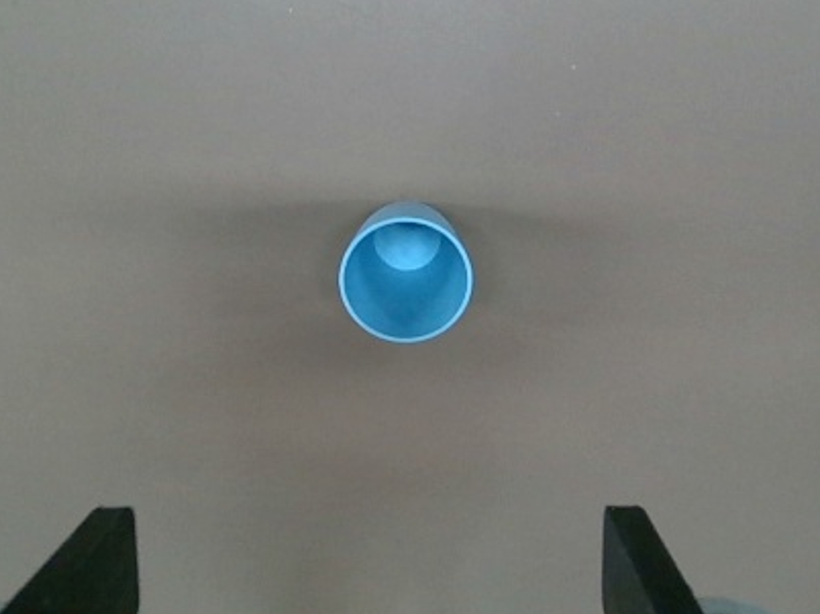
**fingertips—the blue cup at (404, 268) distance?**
The fingertips are 41.0 cm from the blue cup at (404, 268).

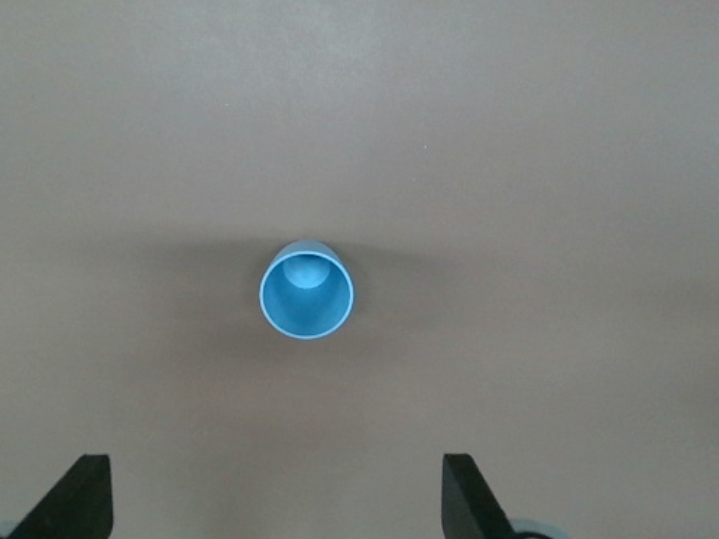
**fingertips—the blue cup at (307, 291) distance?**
The fingertips are 41.0 cm from the blue cup at (307, 291).

